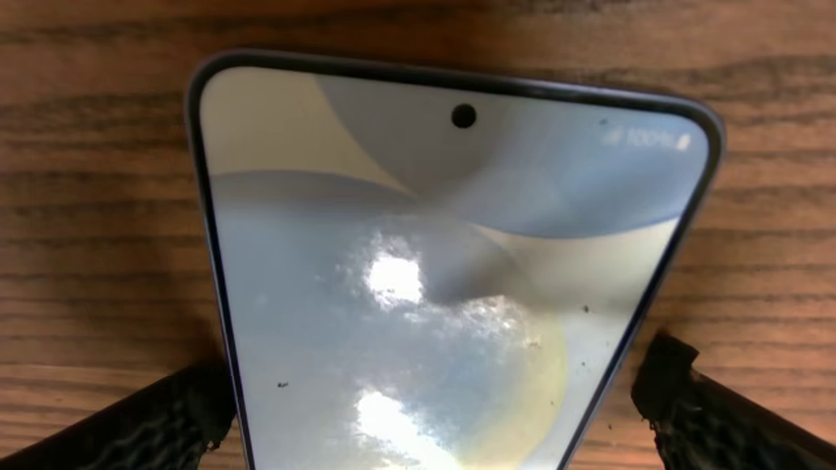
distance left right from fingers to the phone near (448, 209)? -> 0.6 cm to the right.
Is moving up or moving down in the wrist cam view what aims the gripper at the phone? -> The gripper should go up.
